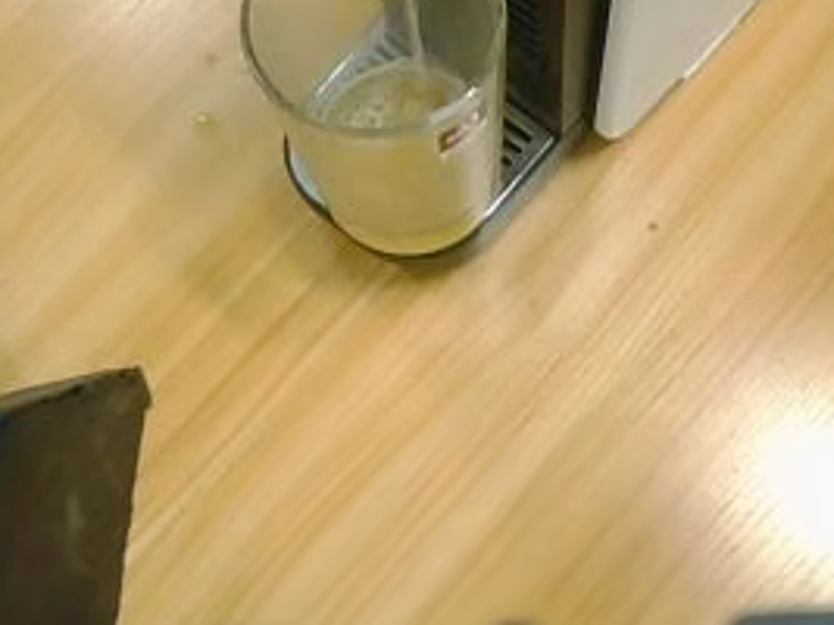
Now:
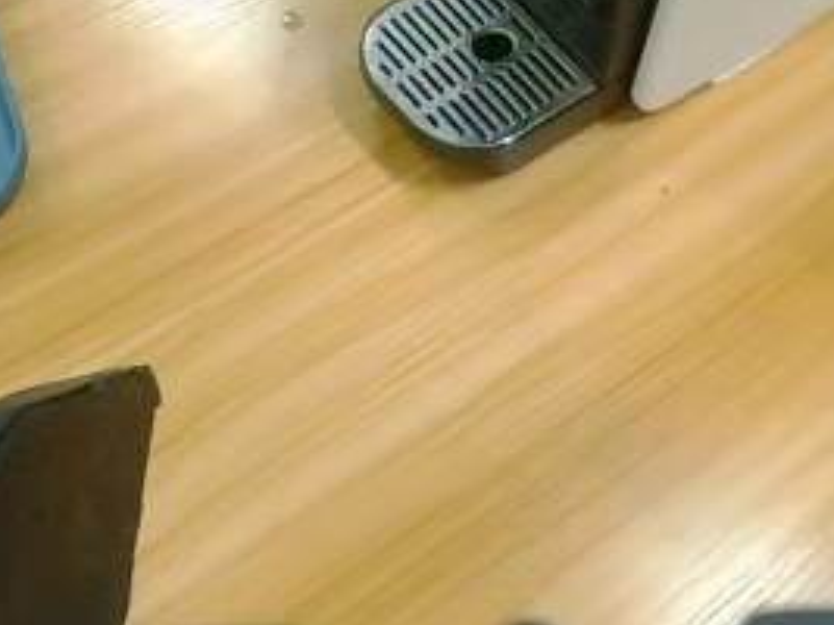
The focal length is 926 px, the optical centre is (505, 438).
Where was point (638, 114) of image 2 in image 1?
[606, 142]
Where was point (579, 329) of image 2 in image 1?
[594, 416]
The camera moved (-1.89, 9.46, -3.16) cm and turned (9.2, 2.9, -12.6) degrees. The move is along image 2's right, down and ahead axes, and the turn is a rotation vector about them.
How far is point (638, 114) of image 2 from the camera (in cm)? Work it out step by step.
Match in image 1: (606, 142)
Lens distortion: small
Corrected for the turn = (606, 142) rotated by (-9.2, -2.9, 12.6) degrees = (600, 322)
Parallax in y = 322 - 114 = 208 px
Pixels from centre = 322 - 438 = -116 px
Depth = (focal length * move down - pixels from centre * move ahead) / parallax = (926 * 9.46 - (-116) * (-3.16)) / 208 = (8759.96 - 366.56) / 208 = 8393.4 / 208 = 40.4 cm
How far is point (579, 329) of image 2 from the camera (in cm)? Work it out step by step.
Match in image 1: (594, 416)
Lens distortion: small
Corrected for the turn = (594, 416) rotated by (-9.2, -2.9, 12.6) degrees = (534, 579)
Parallax in y = 579 - 329 = 250 px
Pixels from centre = 579 - 438 = 141 px
Depth = (focal length * move down - pixels from centre * move ahead) / parallax = (926 * 9.46 - 141 * (-3.16)) / 250 = (8759.96 - (-445.56)) / 250 = 9205.52 / 250 = 36.8 cm
